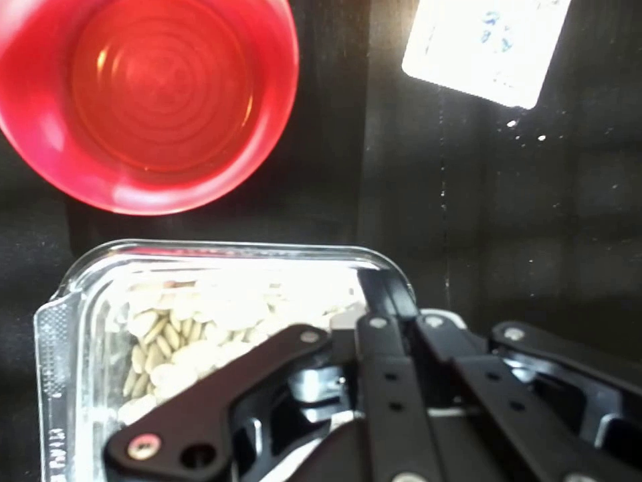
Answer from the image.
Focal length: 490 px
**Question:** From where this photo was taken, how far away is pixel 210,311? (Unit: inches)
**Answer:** About 8.9 in.

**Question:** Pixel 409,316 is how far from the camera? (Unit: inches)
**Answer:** About 5.4 in.

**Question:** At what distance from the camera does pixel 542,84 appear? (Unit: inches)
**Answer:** About 10.5 in.

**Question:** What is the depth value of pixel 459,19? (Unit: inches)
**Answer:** About 10.0 in.

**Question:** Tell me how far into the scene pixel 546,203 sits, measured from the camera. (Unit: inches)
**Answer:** About 10.9 in.

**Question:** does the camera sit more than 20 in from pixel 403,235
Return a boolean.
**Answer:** False

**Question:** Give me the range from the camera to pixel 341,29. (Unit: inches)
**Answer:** About 9.7 in.

